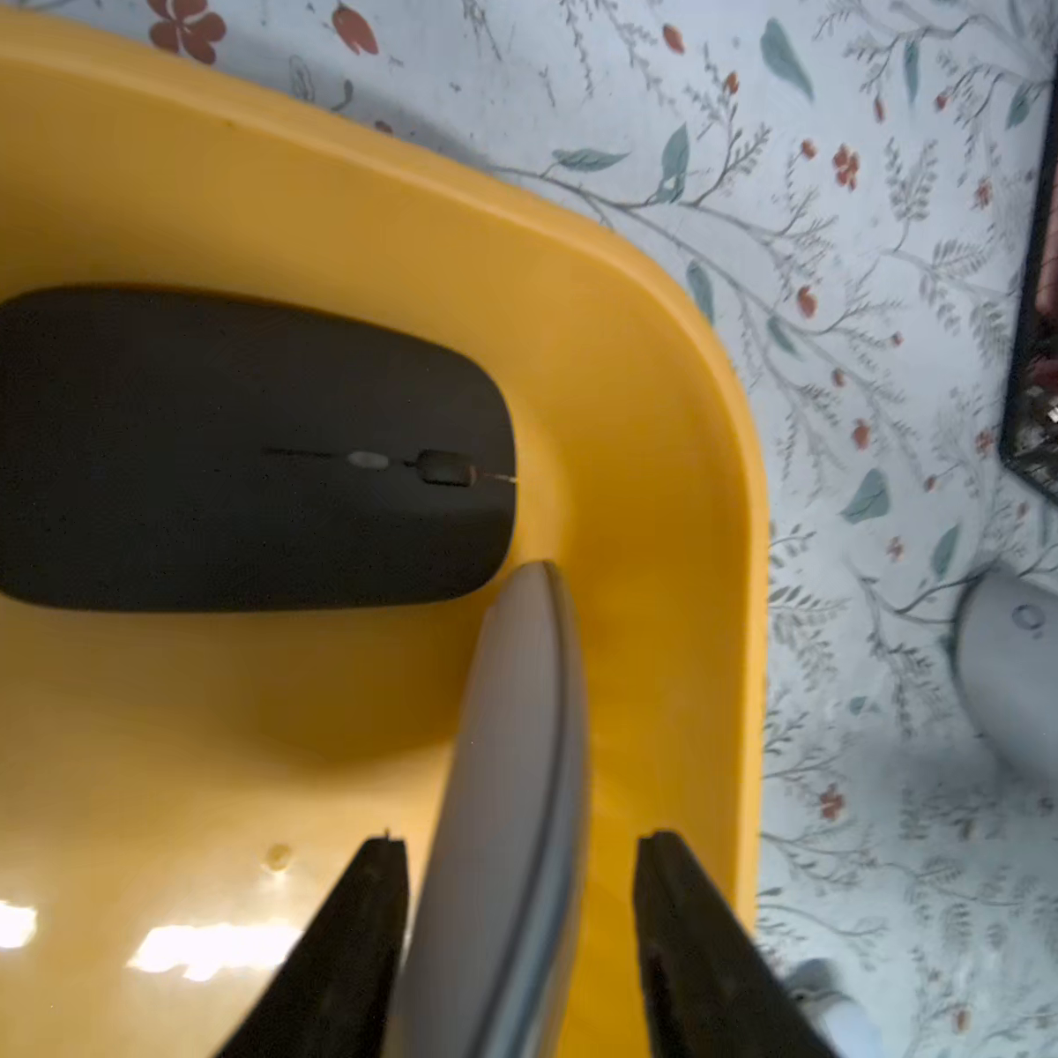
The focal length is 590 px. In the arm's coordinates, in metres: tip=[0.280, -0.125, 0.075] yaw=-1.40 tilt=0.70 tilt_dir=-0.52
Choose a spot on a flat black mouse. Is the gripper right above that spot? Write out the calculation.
Flat black mouse: pixel (217, 448)
Going straight down, the gripper lands at: (513, 864)
Gap right in the image: about -0.042 m
Gap up in the image: about 0.066 m
Image right, in the arm's axes = (cos(yaw), sin(yaw)) = (cos(-1.40), sin(-1.40)) = (0.170, -0.985)
Image up, in the arm's axes = (-sin(yaw), cos(yaw)) = (0.985, 0.170)
Move = gap right * image right + gap up * image up = -0.042 * (0.170, -0.985) + 0.066 * (0.985, 0.170) = (0.058, 0.053) m
New position = tip + move = (0.280, -0.125) + (0.058, 0.053) = (0.338, -0.072) m
Distance to move = sqrt(0.058^2 + 0.053^2) = 0.079 m
Lined up (within 0.02 m)? 0.079 >= 0.02, so no
